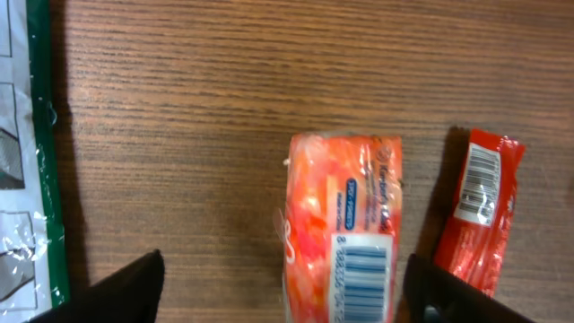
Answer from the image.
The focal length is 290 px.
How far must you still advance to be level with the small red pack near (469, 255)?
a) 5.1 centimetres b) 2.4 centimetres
b)
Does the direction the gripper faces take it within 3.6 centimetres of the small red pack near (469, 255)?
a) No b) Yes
a)
